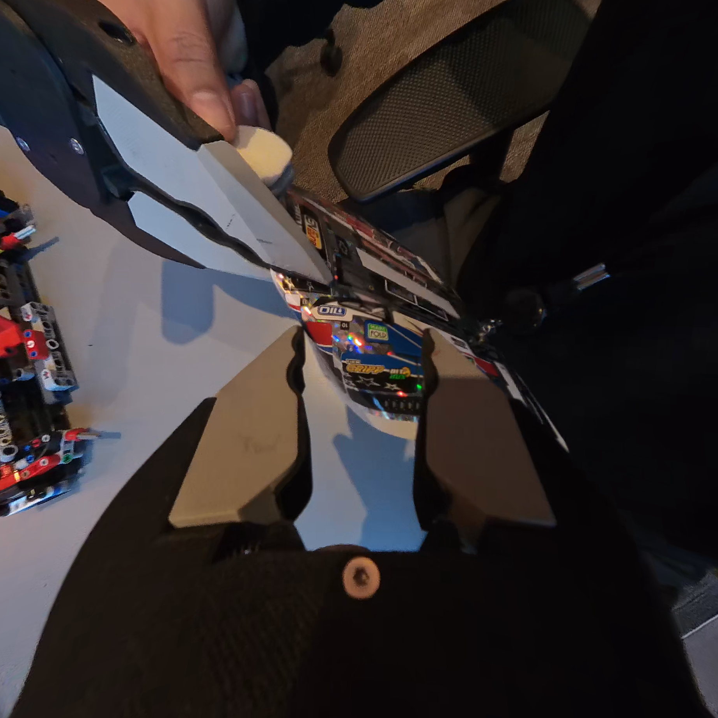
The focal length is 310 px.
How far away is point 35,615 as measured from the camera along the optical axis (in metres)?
0.239

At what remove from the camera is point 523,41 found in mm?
251

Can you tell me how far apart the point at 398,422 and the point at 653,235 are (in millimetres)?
142

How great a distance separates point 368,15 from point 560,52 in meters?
1.130

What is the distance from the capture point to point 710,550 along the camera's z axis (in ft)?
0.528

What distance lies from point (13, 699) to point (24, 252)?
341 mm

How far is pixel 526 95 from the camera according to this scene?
250mm

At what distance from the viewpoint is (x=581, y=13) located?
0.251 m

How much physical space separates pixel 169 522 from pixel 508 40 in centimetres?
38.0

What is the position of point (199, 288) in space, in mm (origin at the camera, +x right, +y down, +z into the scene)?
(-122, -54, 243)

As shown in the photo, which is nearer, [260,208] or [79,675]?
[79,675]

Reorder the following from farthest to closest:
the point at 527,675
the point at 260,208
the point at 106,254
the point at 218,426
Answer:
the point at 106,254 > the point at 260,208 > the point at 218,426 > the point at 527,675

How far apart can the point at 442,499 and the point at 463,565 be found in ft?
0.057

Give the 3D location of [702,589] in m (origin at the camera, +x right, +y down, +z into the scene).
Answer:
(0.890, 0.598, 0.797)

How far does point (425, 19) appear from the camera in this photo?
3.180ft

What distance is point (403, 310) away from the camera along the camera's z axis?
5.89 inches

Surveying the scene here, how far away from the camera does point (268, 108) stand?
0.192 meters

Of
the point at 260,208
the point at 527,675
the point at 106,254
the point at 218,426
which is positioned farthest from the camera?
the point at 106,254

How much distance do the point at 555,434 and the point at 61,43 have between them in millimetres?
271

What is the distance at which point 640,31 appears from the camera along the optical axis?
0.126 m

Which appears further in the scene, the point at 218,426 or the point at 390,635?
the point at 218,426

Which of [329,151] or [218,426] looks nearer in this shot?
[218,426]

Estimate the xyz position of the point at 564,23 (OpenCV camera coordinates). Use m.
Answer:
(0.164, -0.268, 0.249)
